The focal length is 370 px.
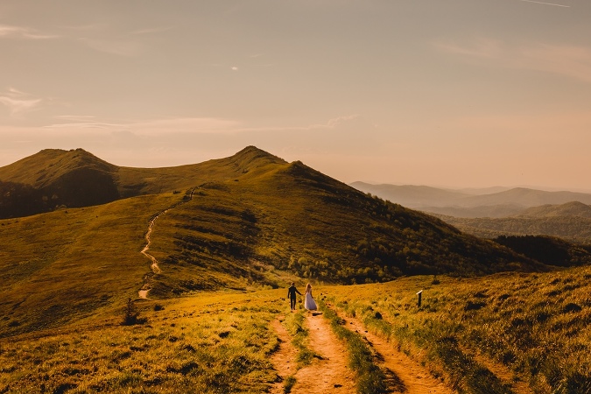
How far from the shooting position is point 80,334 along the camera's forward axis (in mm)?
30537

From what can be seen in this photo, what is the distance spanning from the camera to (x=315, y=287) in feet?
208

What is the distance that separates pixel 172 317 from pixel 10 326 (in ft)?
83.2

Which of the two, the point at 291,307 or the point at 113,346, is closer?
the point at 113,346

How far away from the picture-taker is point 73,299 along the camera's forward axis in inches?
2054

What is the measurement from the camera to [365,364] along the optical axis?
16.0 meters

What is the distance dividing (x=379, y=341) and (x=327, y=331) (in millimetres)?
4637

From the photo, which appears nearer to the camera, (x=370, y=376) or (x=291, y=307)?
(x=370, y=376)

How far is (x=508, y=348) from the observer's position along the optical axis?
15.0m

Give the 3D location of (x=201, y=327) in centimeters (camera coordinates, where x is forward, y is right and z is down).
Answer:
(2731, -672, 944)

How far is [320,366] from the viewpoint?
698 inches

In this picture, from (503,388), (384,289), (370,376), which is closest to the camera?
(503,388)

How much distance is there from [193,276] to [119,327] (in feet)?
106

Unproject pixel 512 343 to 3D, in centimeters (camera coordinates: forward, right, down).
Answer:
(1531, 903, 610)

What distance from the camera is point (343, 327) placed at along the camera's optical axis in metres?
24.5

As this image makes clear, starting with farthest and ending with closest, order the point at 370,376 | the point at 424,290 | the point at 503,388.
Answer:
the point at 424,290
the point at 370,376
the point at 503,388

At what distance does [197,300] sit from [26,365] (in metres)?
25.7

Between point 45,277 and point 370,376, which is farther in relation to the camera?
point 45,277

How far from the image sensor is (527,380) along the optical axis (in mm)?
12682

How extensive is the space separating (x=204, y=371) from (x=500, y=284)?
21.3 meters

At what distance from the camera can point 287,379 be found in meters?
16.1

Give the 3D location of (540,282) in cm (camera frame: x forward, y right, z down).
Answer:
(2400, 1608, 561)

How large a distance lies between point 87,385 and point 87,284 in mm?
46212
